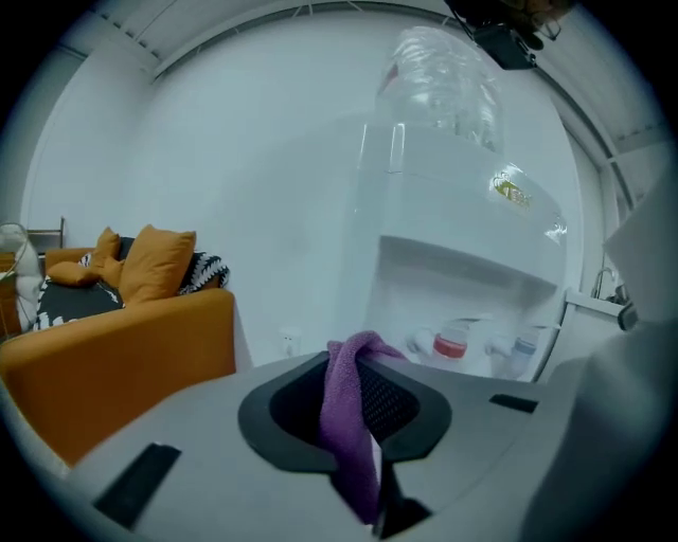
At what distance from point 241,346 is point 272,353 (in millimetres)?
145

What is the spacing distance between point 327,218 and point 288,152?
0.303 meters

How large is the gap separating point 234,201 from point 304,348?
1.994ft

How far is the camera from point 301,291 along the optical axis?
505mm

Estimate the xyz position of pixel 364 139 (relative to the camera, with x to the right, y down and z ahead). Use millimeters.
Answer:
(88, -465, 454)

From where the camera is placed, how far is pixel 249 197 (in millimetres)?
511

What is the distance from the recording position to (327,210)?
485mm

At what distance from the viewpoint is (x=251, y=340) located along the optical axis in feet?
1.741

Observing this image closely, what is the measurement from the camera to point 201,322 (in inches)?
15.87

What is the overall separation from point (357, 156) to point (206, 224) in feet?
2.132

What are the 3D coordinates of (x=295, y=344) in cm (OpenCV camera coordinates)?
(-15.5, 25.0, 51.5)

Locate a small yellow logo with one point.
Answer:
(511, 192)

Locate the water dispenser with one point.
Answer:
(466, 265)

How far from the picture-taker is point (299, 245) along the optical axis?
0.499m

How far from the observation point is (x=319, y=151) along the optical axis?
18.58 inches

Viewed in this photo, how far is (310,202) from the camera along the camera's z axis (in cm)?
48.8
